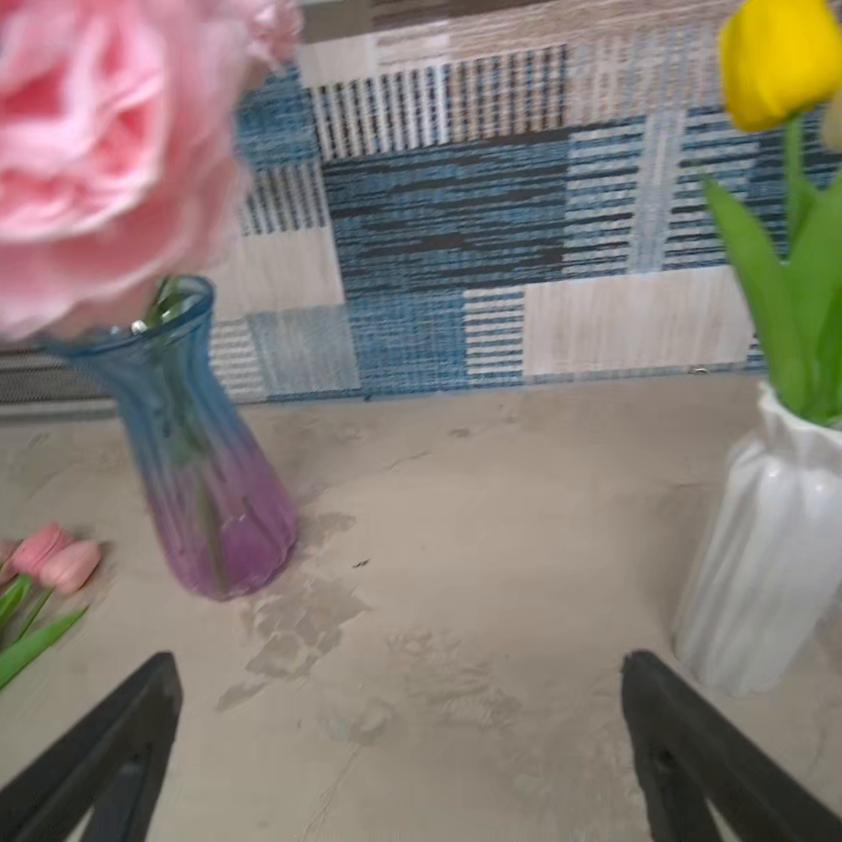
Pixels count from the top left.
For the fingertips to meet the large leaf located at [763, 278], what sideways, vertical and forward/back shift is required?
a: left by 5.6 inches, up by 2.0 inches, forward by 5.2 inches b: right by 5.6 inches, down by 2.0 inches, forward by 5.2 inches c: left by 5.6 inches, down by 2.0 inches, forward by 5.2 inches d: right by 5.6 inches, up by 2.0 inches, forward by 5.2 inches
d
Should the end effector go left or right so it's aligned with the pink flower located at [70, 565]?
a: right b: left
b
what sideways move puts the gripper in line with the white vase located at [805, 498]?
a: right by 6.5 inches b: left by 6.5 inches
a
If we only count the gripper's forward direction, how far is the white vase located at [805, 498] from the fingertips?
a: 2.2 inches b: 4.0 inches
b
If we only count the gripper's forward direction, how far is the pink flower located at [70, 565] from the fingertips?
a: 6.5 inches b: 9.8 inches
b
